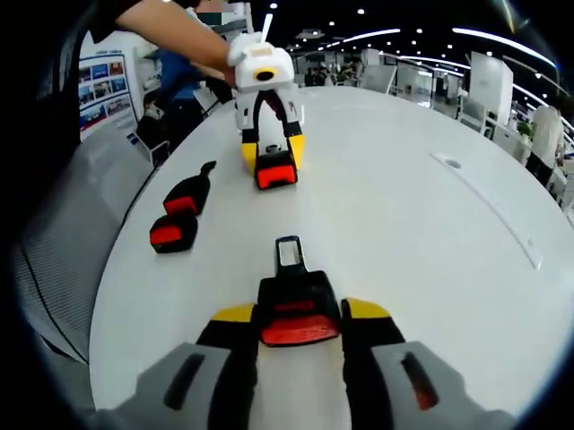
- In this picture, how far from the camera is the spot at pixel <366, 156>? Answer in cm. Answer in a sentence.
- In camera coordinates, the spot at pixel <366, 156> has a depth of 28.0 centimeters.
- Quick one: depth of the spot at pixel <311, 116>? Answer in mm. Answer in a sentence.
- Along the camera's viewing axis, the spot at pixel <311, 116> is 490 millimeters out.
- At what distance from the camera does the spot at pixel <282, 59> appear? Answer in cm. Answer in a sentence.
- From where the picture was taken, the spot at pixel <282, 59> is about 16.6 centimeters away.
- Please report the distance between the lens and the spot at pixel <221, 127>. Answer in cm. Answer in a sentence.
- The spot at pixel <221, 127> appears at a camera distance of 53.6 centimeters.
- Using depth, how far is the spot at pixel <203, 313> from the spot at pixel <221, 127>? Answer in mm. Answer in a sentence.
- The spot at pixel <221, 127> lies at a distance from the spot at pixel <203, 313> of about 582 millimeters.
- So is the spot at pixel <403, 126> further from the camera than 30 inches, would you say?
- no
